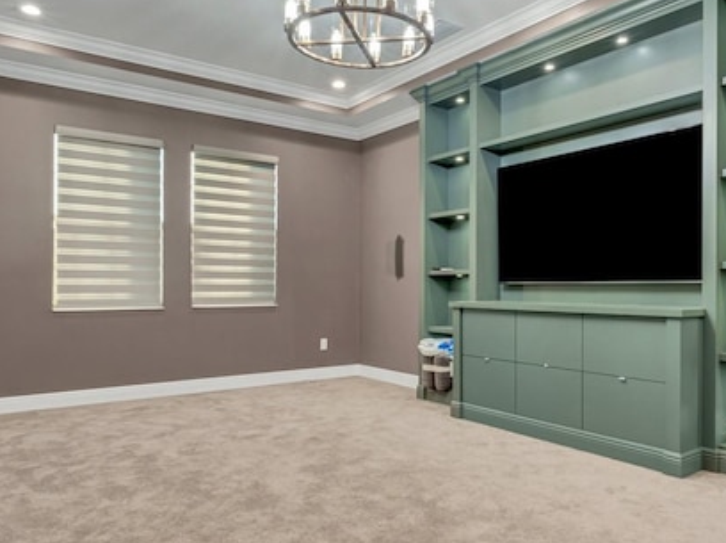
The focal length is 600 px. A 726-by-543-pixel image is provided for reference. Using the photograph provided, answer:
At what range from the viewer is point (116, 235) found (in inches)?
201

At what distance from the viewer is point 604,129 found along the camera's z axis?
395cm

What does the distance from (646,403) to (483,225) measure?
1886 millimetres

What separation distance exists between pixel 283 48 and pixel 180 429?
115 inches

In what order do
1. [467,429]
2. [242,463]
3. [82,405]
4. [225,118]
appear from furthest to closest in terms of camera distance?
1. [225,118]
2. [82,405]
3. [467,429]
4. [242,463]

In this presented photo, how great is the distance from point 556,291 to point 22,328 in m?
4.01

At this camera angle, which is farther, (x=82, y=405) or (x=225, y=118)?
(x=225, y=118)

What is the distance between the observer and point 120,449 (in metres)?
3.49

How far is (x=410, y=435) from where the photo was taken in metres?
3.80

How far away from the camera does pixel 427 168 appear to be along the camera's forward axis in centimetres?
512

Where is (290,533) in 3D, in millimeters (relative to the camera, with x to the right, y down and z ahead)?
(-274, 1003, 2274)

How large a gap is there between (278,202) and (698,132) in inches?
150

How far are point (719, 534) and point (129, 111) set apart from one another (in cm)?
506

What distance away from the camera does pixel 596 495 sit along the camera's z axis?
8.70 ft

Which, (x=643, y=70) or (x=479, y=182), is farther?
(x=479, y=182)

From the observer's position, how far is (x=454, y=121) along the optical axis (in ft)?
17.1

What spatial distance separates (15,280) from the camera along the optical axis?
468 cm

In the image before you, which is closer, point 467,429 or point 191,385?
point 467,429

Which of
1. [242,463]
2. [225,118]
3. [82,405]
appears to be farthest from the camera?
[225,118]

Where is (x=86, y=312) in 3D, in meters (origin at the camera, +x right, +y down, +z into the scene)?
(-2.23, 0.34, 4.93)

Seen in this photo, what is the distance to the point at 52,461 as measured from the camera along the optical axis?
3.25m

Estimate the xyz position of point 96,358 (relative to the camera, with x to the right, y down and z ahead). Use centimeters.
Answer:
(-216, 72, 496)

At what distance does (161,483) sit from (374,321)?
3.57 m
